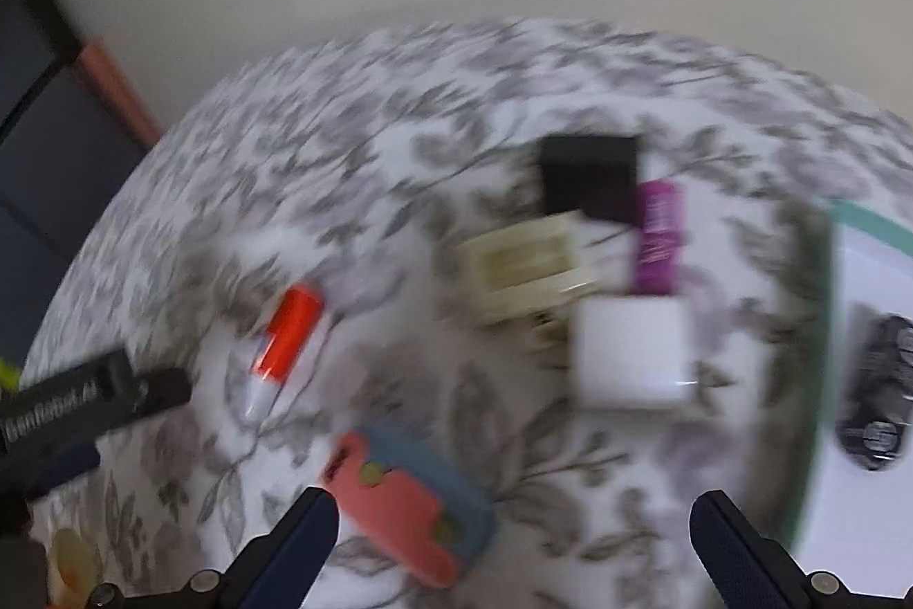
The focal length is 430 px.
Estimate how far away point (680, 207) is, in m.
0.200
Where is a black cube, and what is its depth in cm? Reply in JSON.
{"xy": [589, 177], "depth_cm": 17.9}
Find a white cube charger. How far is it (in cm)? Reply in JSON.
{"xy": [631, 352], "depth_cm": 14.9}
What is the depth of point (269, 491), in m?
0.181
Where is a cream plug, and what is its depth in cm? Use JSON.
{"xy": [524, 267], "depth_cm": 17.5}
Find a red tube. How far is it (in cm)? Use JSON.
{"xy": [289, 338], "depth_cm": 19.4}
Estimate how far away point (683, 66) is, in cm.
25.5
